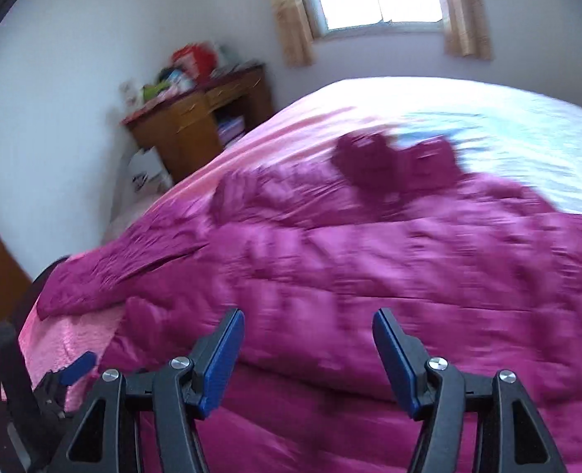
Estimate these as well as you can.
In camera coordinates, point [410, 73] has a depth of 57.3 inches.
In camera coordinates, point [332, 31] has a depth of 60.6 inches.
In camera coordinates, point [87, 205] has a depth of 51.6 inches.
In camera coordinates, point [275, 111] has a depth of 83.0 inches.
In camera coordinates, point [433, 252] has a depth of 7.2 inches.
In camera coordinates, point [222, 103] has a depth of 62.6 inches.
